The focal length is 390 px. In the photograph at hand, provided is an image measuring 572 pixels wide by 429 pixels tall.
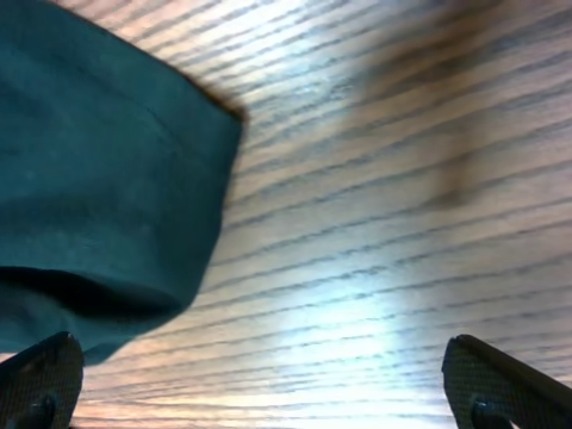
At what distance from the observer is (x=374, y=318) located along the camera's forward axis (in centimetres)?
14.4

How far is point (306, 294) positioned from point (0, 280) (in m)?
0.127

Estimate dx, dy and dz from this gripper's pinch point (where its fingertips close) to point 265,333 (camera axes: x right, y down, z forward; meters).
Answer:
(-0.002, 0.013, 0.061)

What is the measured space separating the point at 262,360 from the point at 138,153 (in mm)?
98

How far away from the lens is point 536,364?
5.46 inches

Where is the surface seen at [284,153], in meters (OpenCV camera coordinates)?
(-0.001, -0.020, 0.125)

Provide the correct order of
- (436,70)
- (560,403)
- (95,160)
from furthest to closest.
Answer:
(95,160) → (436,70) → (560,403)

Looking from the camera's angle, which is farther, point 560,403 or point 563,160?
point 563,160

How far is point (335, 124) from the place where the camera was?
118 millimetres

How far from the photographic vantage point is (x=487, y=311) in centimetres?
13.4

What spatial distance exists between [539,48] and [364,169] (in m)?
0.053

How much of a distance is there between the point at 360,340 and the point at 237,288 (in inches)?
1.99

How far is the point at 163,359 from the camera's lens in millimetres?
174

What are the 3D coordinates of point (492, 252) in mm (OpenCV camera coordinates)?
(65, 12, 125)

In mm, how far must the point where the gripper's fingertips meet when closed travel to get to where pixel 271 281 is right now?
52

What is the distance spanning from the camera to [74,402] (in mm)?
90

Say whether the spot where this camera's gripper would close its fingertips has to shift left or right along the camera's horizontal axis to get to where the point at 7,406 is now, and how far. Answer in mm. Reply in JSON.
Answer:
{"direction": "left", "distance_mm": 43}

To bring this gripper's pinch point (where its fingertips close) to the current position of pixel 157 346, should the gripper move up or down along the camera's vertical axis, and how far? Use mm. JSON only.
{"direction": "down", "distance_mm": 25}

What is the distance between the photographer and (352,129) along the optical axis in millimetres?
118

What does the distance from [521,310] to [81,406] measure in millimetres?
214

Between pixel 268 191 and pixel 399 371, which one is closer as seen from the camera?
pixel 268 191

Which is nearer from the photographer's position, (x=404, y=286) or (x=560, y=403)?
(x=560, y=403)

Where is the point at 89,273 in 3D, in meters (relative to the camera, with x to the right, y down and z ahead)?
(-0.074, 0.022, 0.142)

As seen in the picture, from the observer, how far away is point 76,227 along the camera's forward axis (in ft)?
0.449

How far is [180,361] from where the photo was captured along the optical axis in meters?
0.173

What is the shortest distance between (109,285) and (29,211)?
0.132 feet

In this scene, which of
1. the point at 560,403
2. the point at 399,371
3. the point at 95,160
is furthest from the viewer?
the point at 399,371
